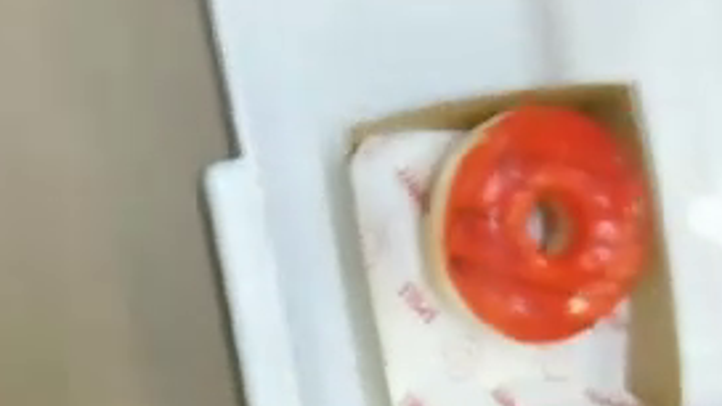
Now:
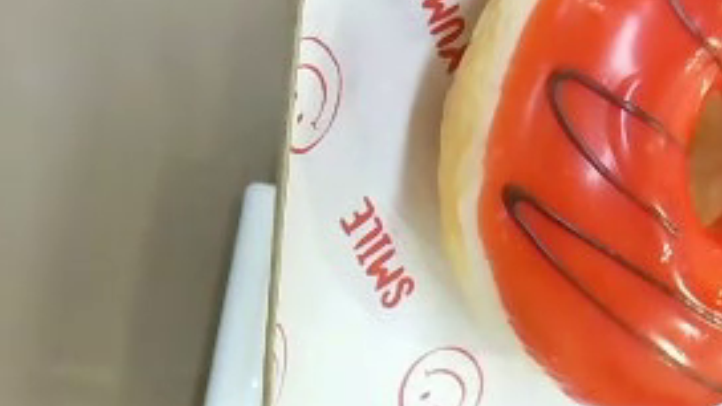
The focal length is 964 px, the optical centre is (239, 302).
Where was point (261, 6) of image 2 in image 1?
out of view
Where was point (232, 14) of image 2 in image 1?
out of view
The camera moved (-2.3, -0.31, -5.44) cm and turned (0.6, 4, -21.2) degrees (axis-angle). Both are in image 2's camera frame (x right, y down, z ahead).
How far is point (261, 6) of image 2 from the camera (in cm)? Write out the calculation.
Same point in image 1: out of view, so can't triangulate
Estimated depth: about 40.5 cm
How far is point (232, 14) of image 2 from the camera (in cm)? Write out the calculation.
Same point in image 1: out of view, so can't triangulate
Estimated depth: about 40.3 cm
